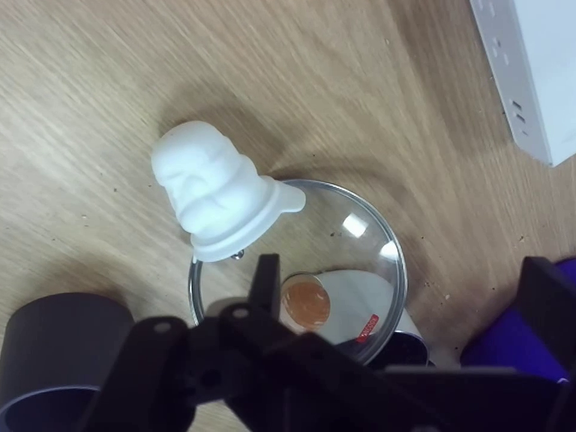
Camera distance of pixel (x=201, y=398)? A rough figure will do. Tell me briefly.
12 cm.
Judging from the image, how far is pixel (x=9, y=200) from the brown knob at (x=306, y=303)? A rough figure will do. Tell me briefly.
The distance is about 21 cm.
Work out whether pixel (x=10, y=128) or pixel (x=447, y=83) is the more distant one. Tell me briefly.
The farther one is pixel (x=447, y=83).
